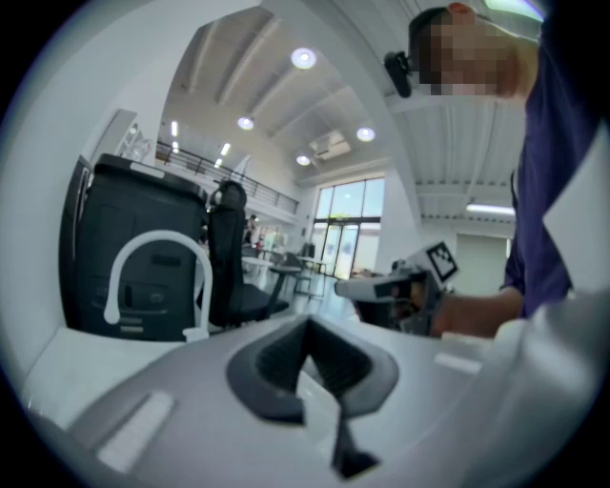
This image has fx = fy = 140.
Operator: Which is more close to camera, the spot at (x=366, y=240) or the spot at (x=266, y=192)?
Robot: The closer one is the spot at (x=366, y=240).
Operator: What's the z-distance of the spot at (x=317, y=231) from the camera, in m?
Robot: It's about 6.37 m away.
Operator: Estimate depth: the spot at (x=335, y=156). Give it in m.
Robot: About 5.39 m from the camera.
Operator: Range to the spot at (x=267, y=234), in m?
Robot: I'd estimate 6.12 m.
